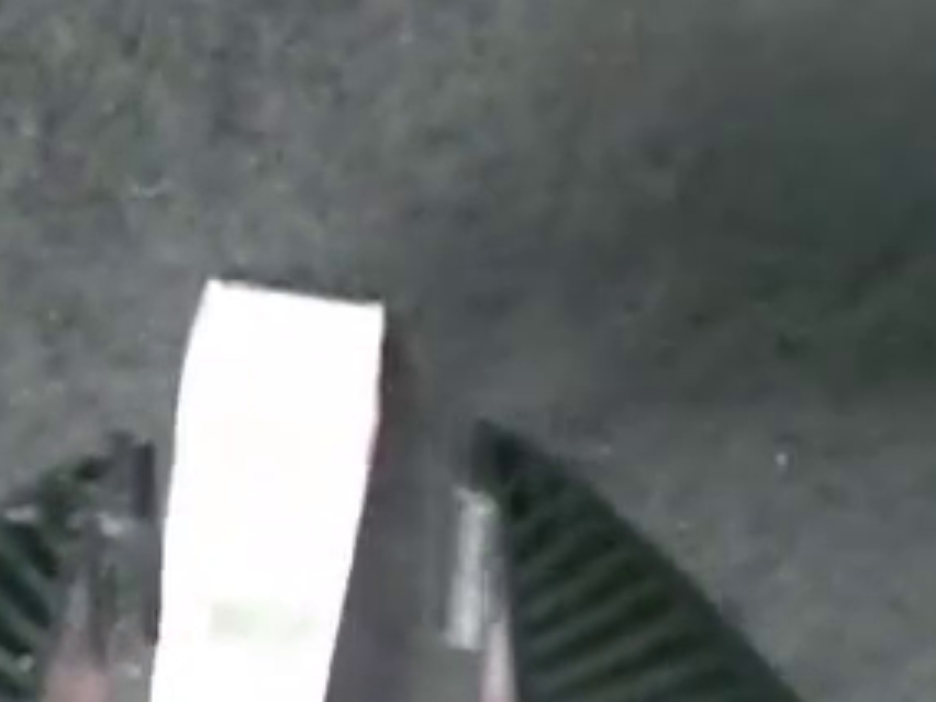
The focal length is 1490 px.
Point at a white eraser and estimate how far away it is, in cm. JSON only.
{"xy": [258, 558], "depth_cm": 12.2}
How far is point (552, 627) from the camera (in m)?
0.107
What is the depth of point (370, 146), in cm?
12.0
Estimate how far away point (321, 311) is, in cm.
12.7
